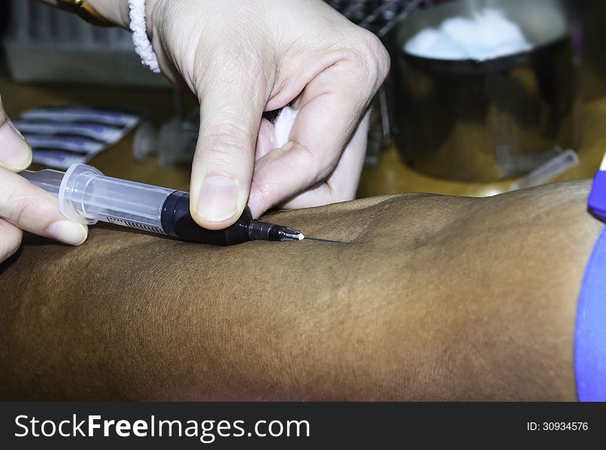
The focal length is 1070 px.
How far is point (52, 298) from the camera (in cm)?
32.7
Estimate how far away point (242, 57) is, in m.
0.340
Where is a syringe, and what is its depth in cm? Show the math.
Pixel: (143, 207)
Edge pixels: (21, 174), (302, 238)
Size in pixels = √((302 − 21)² + (238 − 174)²) = 288 px
Actual size ≈ 8.9 cm
Distance = focal length × actual size ÷ size in pixels = 1070 × 8.9 ÷ 288 = 33.1 cm
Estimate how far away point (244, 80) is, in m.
0.336
